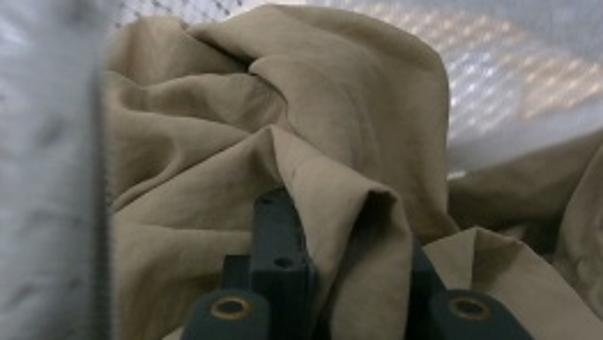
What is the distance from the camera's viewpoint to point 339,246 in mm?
76

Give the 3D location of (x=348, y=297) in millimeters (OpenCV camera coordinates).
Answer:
(7, 19, 73)

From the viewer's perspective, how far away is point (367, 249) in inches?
3.03

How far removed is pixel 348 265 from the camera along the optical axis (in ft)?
0.252

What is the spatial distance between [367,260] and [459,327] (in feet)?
0.055

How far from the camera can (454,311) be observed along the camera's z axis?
6.7 centimetres

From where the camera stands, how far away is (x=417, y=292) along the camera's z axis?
76 mm

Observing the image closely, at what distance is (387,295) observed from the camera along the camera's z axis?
0.071 m

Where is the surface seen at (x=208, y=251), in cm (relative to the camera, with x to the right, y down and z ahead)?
(-1.9, 1.6, 9.9)

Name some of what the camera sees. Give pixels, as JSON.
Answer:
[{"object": "tan cloth", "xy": [286, 104]}]

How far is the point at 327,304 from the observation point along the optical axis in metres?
0.075

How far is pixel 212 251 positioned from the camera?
0.326 ft
